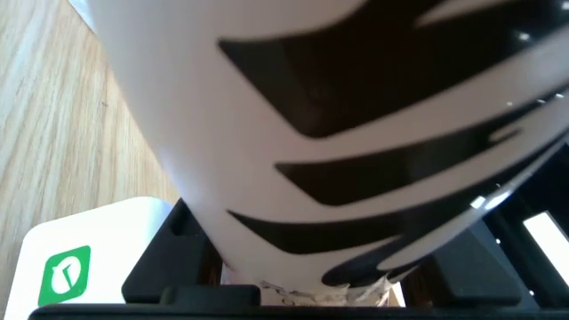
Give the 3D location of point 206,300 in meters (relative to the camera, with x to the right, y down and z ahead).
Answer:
(-0.017, 0.030, 0.062)

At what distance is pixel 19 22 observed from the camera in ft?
0.518

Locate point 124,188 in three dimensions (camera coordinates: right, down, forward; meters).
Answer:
(-0.104, 0.018, 0.188)

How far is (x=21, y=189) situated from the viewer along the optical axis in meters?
0.124

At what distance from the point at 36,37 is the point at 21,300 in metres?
0.147

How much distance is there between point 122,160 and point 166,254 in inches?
5.88

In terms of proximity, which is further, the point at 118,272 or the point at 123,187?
the point at 123,187

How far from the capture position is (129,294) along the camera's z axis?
65mm

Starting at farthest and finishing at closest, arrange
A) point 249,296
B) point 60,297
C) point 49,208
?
point 49,208
point 60,297
point 249,296

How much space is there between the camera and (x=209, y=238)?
8.0cm

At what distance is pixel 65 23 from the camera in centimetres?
19.5

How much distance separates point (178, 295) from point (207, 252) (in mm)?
15

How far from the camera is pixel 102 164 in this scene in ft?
0.582

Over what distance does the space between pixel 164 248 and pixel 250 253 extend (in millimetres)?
25

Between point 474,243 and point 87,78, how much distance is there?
0.233 meters

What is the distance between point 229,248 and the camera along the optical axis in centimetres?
7.0

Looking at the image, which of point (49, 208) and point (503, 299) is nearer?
point (503, 299)

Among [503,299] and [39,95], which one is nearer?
[503,299]

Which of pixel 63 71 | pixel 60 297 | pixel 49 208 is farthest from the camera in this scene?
pixel 63 71

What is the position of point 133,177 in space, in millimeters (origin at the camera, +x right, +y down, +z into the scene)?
(-106, 12, 203)

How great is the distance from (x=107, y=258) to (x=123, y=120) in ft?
0.473

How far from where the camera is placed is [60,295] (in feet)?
0.317

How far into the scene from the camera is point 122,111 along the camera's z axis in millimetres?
220
